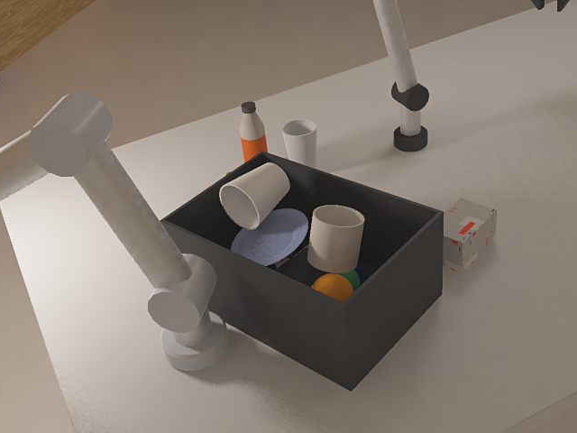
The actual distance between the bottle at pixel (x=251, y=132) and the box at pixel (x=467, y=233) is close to 51.1 centimeters.
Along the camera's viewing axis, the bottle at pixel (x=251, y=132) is 152.4 centimeters out.
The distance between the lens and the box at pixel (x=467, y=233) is 125.4 centimeters.
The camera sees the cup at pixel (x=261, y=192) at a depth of 120.1 centimeters.
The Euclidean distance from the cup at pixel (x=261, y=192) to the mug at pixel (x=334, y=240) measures 15.9 centimeters.
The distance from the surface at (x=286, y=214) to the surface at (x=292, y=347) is 23.3 centimeters.
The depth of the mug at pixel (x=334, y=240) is 112.5 centimeters.
